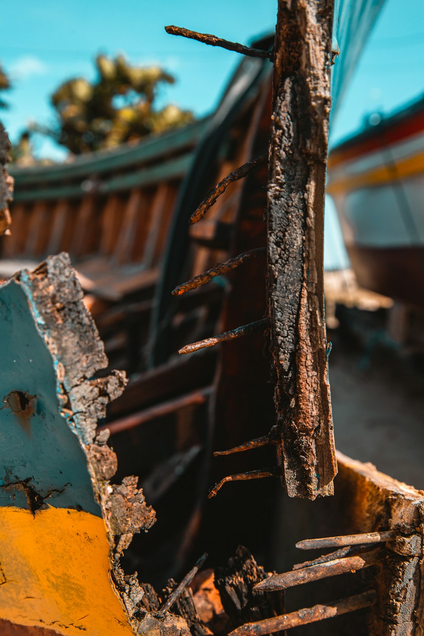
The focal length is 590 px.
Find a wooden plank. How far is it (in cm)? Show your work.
Location: (114, 157)
Edges: (15, 180), (202, 133)
Span in pixels = √((202 - 15)² + (180 - 133)²) = 193 px
True span ≈ 130.0 cm
Depth = focal length × true span / span in pixels = 590 × 130.0 / 193 = 397.4 cm
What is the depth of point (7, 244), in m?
4.854
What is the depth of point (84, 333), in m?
1.339
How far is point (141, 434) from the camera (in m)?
1.988
